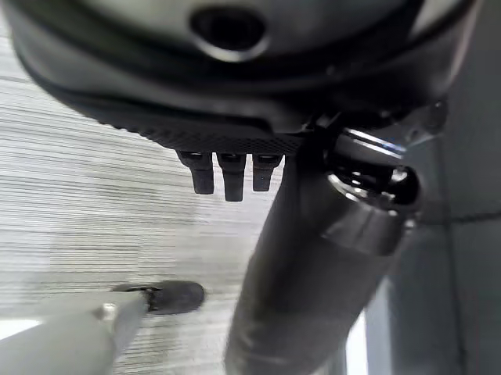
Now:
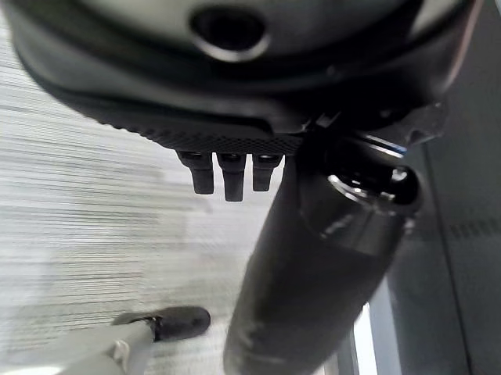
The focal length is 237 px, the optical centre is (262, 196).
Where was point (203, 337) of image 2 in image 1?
[197, 311]
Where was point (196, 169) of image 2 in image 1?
on the gripper
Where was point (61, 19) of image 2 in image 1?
on the gripper
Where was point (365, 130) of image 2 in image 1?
on the gripper
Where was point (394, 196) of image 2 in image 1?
on the gripper
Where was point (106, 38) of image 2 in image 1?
on the gripper
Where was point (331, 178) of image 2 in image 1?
on the gripper
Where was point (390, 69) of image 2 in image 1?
on the gripper
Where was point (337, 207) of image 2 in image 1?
on the gripper
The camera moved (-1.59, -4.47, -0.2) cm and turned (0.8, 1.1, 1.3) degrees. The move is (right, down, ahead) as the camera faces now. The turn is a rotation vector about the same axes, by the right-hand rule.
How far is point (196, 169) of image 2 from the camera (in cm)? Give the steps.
Match in image 1: it moves with the camera, so can't triangulate
Estimated depth ≈ 15.0 cm
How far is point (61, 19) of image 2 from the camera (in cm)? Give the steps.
Match in image 1: it moves with the camera, so can't triangulate
Estimated depth ≈ 4.3 cm
